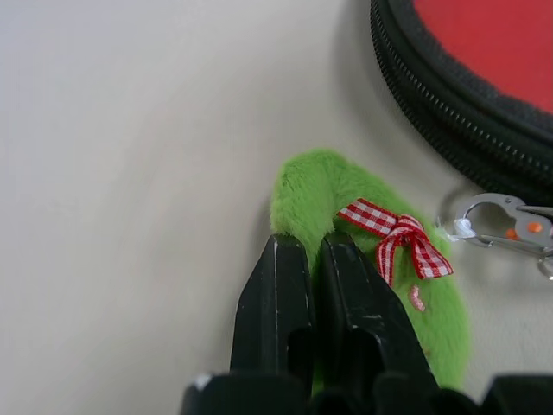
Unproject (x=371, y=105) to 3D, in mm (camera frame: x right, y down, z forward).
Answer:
(35, -39, 127)

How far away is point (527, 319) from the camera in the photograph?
96 mm

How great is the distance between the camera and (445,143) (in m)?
0.11

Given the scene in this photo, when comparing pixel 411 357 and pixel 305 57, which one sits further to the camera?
pixel 305 57

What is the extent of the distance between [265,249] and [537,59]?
0.330 ft

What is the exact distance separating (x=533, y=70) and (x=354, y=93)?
5.6cm

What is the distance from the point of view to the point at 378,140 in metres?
0.12

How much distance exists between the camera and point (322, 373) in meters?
0.07

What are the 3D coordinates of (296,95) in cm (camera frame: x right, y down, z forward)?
(0.8, -4.7, 14.0)

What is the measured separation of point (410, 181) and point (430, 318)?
46 mm

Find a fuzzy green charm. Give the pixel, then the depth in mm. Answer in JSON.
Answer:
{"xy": [346, 186], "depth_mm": 104}

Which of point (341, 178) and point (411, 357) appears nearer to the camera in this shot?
point (411, 357)

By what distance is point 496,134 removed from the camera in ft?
0.31

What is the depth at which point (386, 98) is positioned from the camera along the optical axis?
126 mm

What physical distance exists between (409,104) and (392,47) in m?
0.02

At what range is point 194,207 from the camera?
134 millimetres

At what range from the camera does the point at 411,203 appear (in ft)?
0.37

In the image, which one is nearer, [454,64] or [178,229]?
[454,64]
